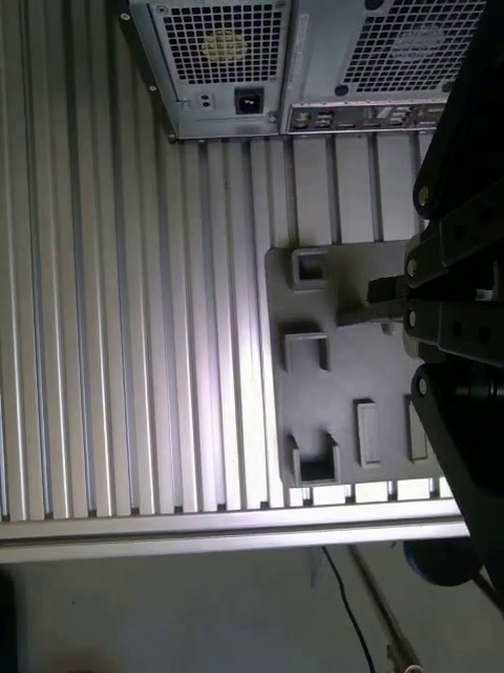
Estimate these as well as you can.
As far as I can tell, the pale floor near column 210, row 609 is 117.0 centimeters from the camera.
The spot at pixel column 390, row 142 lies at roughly 38.3 centimeters from the camera.
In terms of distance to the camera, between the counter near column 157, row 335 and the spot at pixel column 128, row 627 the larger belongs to the spot at pixel column 128, row 627.
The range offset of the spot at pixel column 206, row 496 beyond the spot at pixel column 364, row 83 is 7.6 centimeters.
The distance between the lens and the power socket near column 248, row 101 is 33.9 centimeters.
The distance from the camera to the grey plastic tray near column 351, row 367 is 37.4 centimeters.
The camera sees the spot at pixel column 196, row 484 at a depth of 38.3 centimeters.
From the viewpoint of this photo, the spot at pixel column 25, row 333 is 37.6 centimeters away.
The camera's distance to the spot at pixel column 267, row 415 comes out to 38.1 centimeters.
